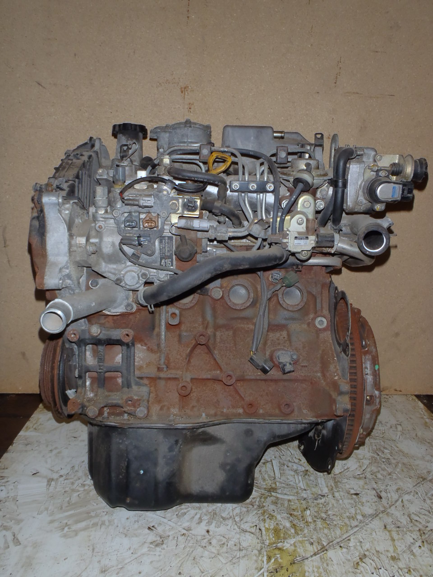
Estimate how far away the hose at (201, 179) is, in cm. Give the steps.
Opposite edges: (168, 168), (226, 196)
Real size ≈ 10.9 cm
Apparent size = √((226 − 168)² + (196 − 168)²) = 64 px
Focal length ≈ 470 px
Distance = focal length × real size ÷ apparent size = 470 × 10.9 ÷ 64 = 80.0 cm
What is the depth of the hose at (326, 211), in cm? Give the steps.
Opposite edges: (334, 191), (317, 226)
Real size ≈ 7.0 cm
Apparent size = √((334 − 317)² + (226 − 191)²) = 39 px
Distance = focal length × real size ÷ apparent size = 470 × 7.0 ÷ 39 = 84.4 cm
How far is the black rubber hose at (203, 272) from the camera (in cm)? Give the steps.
Opposite edges: (137, 296), (284, 248)
Real size ≈ 25.2 cm
Apparent size = √((284 − 137)² + (296 − 248)²) = 155 px
Distance = focal length × real size ÷ apparent size = 470 × 25.2 ÷ 155 = 76.4 cm
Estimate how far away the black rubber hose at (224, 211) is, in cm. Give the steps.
Opposite edges: (202, 200), (242, 221)
Real size ≈ 8.0 cm
Apparent size = √((242 − 202)² + (221 − 200)²) = 45 px
Distance = focal length × real size ÷ apparent size = 470 × 8.0 ÷ 45 = 83.6 cm
